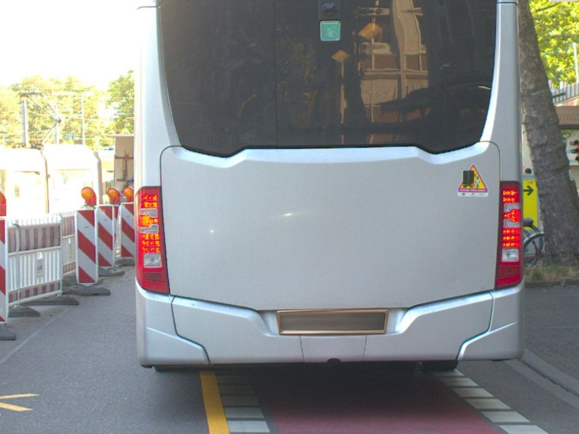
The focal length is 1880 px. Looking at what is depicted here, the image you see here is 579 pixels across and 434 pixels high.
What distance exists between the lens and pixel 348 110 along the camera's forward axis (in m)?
11.6

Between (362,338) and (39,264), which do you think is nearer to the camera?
(362,338)

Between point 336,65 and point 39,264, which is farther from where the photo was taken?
point 39,264

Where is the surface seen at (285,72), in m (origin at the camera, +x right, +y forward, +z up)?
(-0.02, 11.54, 0.89)

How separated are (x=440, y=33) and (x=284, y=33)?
965mm

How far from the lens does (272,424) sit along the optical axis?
12.0m

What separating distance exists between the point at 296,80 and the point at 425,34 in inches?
33.2

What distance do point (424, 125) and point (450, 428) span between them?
1930 millimetres

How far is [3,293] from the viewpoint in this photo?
18576 mm

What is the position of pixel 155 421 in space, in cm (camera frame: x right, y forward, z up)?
(-85, 1197, -130)

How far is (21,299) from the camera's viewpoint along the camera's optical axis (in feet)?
61.0

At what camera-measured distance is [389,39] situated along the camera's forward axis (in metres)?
11.6

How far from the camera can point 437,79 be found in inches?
458

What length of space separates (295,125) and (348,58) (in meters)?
0.52

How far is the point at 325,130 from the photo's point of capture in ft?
38.0

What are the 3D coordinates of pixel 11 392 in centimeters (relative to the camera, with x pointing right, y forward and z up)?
(-203, 1367, -127)

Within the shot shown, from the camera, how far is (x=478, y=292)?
11.7 metres

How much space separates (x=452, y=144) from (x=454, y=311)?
3.39ft

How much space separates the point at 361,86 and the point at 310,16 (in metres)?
0.53

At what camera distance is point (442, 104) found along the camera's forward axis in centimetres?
1158
